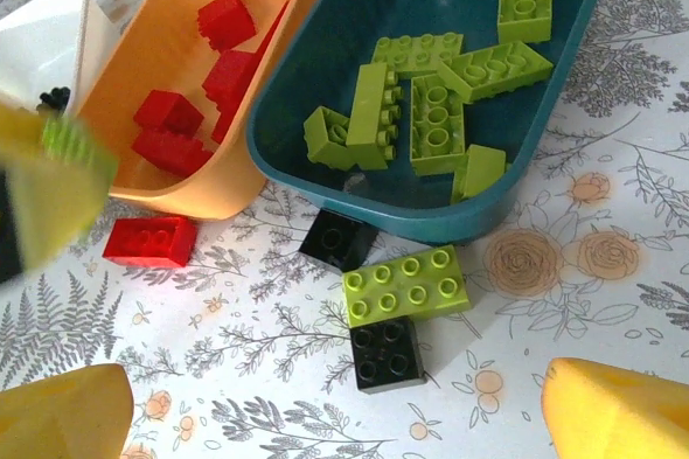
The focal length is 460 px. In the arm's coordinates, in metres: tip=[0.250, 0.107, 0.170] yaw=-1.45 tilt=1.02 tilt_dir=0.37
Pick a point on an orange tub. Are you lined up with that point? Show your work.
Orange tub: at (172, 71)
Where the gripper would land, going straight down: (455, 437)
Offset right in the picture ~ -0.205 m
Offset up in the picture ~ 0.306 m
Picture right, in the arm's axes = (cos(yaw), sin(yaw)) = (cos(-1.45), sin(-1.45)) = (0.121, -0.993)
Picture up, in the arm's axes = (-sin(yaw), cos(yaw)) = (0.993, 0.121)
Move = offset right * picture right + offset up * picture up = -0.205 * (0.121, -0.993) + 0.306 * (0.993, 0.121) = (0.279, 0.241) m
Goal = tip + move = (0.250, 0.107) + (0.279, 0.241) = (0.529, 0.348) m
Distance to move = sqrt(0.279**2 + 0.241**2) = 0.369 m
Lined up (within 0.02 m)? 0.369 >= 0.02, so no
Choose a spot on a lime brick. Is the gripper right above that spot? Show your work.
Lime brick: at (405, 282)
Where the gripper would land, going straight down: (455, 437)
Offset right in the picture ~ -0.012 m
Offset up in the picture ~ 0.074 m
Picture right, in the arm's axes = (cos(yaw), sin(yaw)) = (cos(-1.45), sin(-1.45)) = (0.121, -0.993)
Picture up, in the arm's axes = (-sin(yaw), cos(yaw)) = (0.993, 0.121)
Move = offset right * picture right + offset up * picture up = -0.012 * (0.121, -0.993) + 0.074 * (0.993, 0.121) = (0.072, 0.021) m
Goal = tip + move = (0.250, 0.107) + (0.072, 0.021) = (0.322, 0.128) m
Distance to move = sqrt(0.072**2 + 0.021**2) = 0.075 m
Lined up (within 0.02 m)? 0.075 >= 0.02, so no
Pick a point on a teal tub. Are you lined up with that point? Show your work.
Teal tub: at (340, 36)
Where the gripper would land, going straight down: (455, 437)
Offset right in the picture ~ -0.035 m
Offset up in the picture ~ 0.251 m
Picture right, in the arm's axes = (cos(yaw), sin(yaw)) = (cos(-1.45), sin(-1.45)) = (0.121, -0.993)
Picture up, in the arm's axes = (-sin(yaw), cos(yaw)) = (0.993, 0.121)
Move = offset right * picture right + offset up * picture up = -0.035 * (0.121, -0.993) + 0.251 * (0.993, 0.121) = (0.245, 0.065) m
Goal = tip + move = (0.250, 0.107) + (0.245, 0.065) = (0.495, 0.172) m
Distance to move = sqrt(0.245**2 + 0.065**2) = 0.253 m
Lined up (within 0.02 m)? 0.253 >= 0.02, so no
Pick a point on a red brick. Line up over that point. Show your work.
Red brick: at (152, 240)
Where the gripper would land, going straight down: (455, 437)
Offset right in the picture ~ -0.189 m
Offset up in the picture ~ 0.132 m
Picture right, in the arm's axes = (cos(yaw), sin(yaw)) = (cos(-1.45), sin(-1.45)) = (0.121, -0.993)
Picture up, in the arm's axes = (-sin(yaw), cos(yaw)) = (0.993, 0.121)
Move = offset right * picture right + offset up * picture up = -0.189 * (0.121, -0.993) + 0.132 * (0.993, 0.121) = (0.108, 0.204) m
Goal = tip + move = (0.250, 0.107) + (0.108, 0.204) = (0.358, 0.311) m
Distance to move = sqrt(0.108**2 + 0.204**2) = 0.231 m
Already lined up (within 0.02 m)? 0.231 >= 0.02, so no
